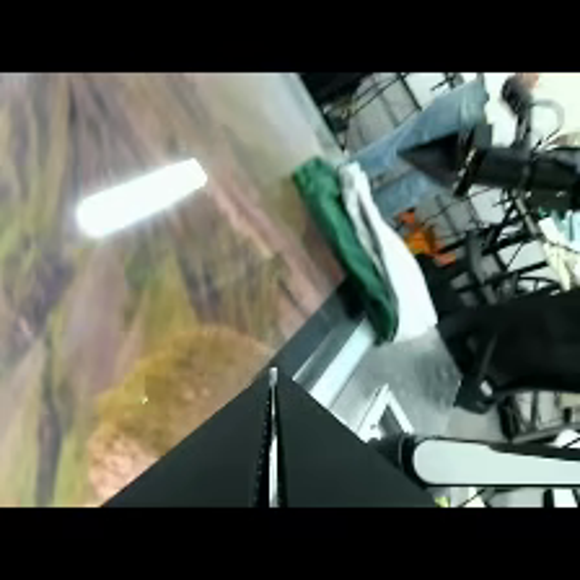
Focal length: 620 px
closer: the point at column 423, row 319 or the point at column 418, row 130 ... The point at column 423, row 319.
distance the point at column 464, row 332 to the point at column 420, row 343 ... 0.8m.
nearer the camera, the point at column 420, row 343 or the point at column 464, row 332 ... The point at column 420, row 343.
distance from the point at column 418, row 130 to the point at column 423, row 319 ... 1.2m.
the point at column 464, row 319 distance to camera ... 1.9m.
